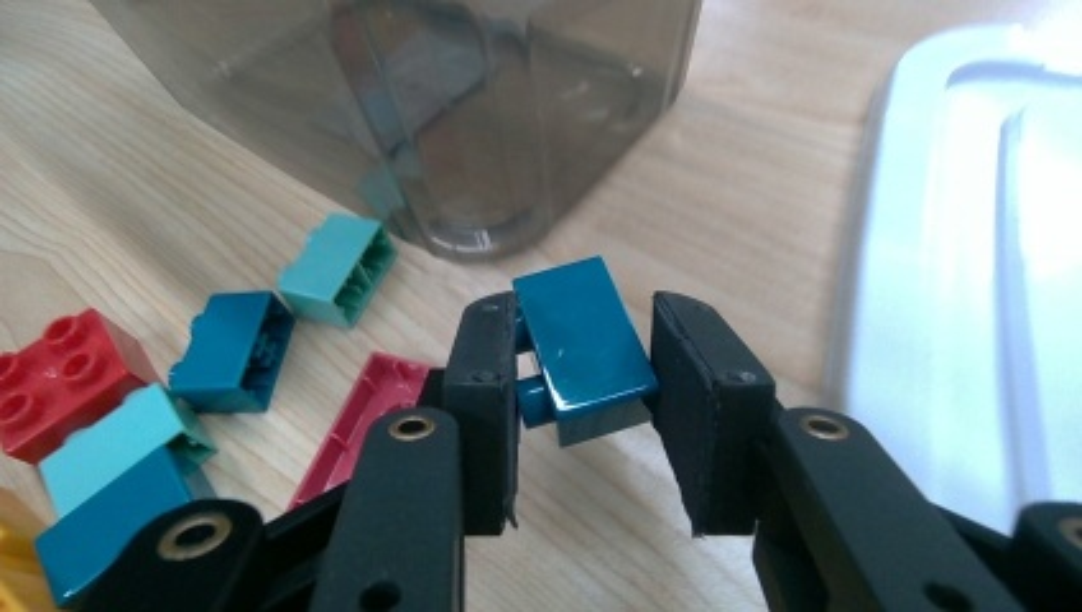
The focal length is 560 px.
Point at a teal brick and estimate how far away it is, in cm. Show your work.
Pixel: (340, 269)
Endpoints: (307, 317), (367, 217)
Size in pixels = √((367 - 307)² + (317 - 217)²) = 117 px
Real size ≈ 3.6 cm
Distance = focal length × real size / size in pixels = 560 × 3.6 / 117 = 17.2 cm
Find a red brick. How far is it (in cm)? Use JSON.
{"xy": [57, 376], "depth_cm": 14.7}
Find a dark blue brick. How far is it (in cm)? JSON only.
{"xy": [580, 345], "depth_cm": 9.8}
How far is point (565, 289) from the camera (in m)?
0.112
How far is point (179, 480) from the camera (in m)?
0.130
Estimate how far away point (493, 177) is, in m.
0.143
